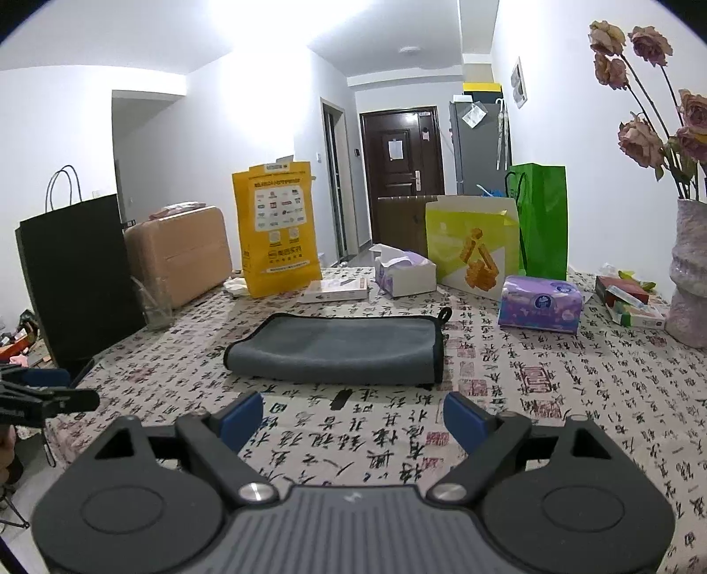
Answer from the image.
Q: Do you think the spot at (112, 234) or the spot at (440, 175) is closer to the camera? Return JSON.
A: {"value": "spot at (112, 234)"}
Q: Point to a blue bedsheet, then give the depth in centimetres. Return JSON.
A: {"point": null, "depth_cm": null}
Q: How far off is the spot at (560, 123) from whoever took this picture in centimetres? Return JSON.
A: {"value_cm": 117.3}
